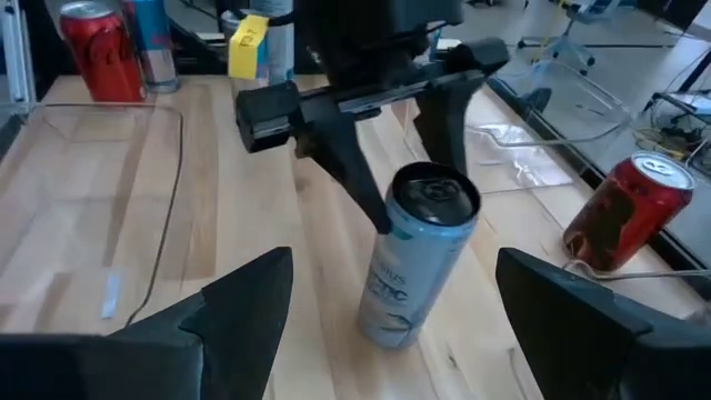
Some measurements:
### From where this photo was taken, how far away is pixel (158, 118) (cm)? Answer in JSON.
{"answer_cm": 49.4}

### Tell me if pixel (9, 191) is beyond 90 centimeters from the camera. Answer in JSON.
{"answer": false}

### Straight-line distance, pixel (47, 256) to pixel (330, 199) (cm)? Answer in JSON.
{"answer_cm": 27.3}

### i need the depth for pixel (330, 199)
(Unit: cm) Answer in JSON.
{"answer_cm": 42.4}

